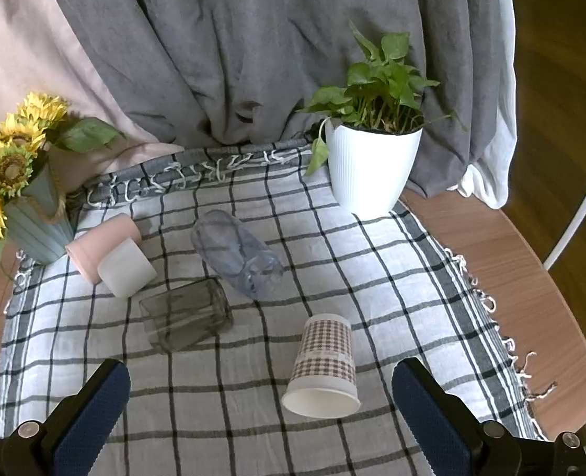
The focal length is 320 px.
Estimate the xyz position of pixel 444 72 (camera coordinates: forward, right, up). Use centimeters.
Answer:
(39.5, 22.8, 24.7)

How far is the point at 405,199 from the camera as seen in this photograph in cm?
53.4

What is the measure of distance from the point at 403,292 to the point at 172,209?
391mm

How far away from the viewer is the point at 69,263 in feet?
1.468

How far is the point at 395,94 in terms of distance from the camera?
34.3 cm

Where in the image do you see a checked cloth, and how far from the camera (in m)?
[204,432], 0.280 m

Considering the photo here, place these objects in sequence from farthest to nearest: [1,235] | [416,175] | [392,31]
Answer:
[416,175] > [392,31] > [1,235]

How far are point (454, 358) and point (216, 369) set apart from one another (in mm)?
281

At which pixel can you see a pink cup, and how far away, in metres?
(102, 244), 0.393 metres

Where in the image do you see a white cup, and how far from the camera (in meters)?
[126, 269], 0.372 meters

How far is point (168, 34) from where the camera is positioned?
1.252 ft

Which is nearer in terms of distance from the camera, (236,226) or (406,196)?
(236,226)

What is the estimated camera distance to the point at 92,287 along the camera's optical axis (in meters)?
0.412

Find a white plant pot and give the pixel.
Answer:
[371,171]

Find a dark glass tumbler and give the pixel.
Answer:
(186,320)

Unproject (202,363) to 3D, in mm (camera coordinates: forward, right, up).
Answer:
(337, -103, -143)

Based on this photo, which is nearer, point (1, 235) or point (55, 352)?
point (1, 235)

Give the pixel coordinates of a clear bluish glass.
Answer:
(238, 255)

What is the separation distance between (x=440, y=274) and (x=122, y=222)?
1.521 feet

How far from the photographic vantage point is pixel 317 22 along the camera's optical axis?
43.8cm

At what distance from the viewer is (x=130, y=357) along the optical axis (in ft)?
1.109

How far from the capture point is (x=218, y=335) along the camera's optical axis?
1.189 ft

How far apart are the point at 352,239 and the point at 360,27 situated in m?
0.323
